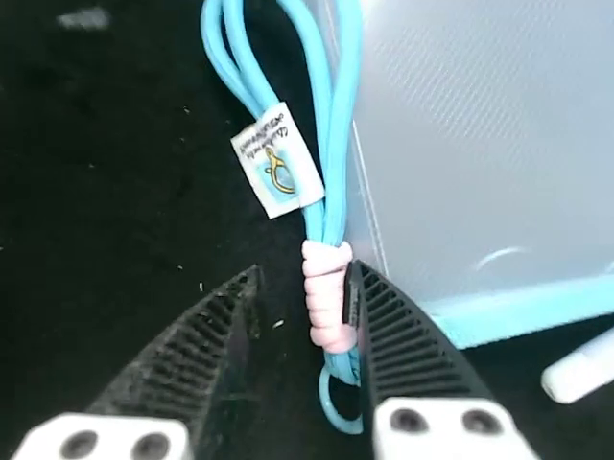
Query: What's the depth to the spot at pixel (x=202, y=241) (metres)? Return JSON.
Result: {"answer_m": 0.149}
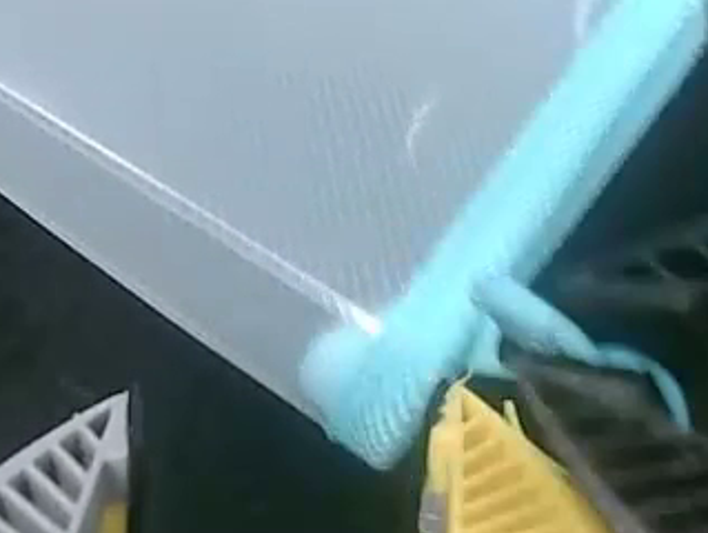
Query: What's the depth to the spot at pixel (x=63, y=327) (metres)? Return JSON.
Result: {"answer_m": 0.183}
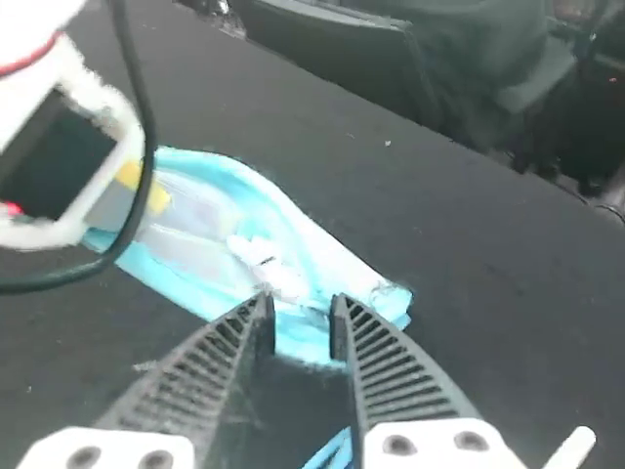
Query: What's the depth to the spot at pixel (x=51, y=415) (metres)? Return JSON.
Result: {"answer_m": 0.257}
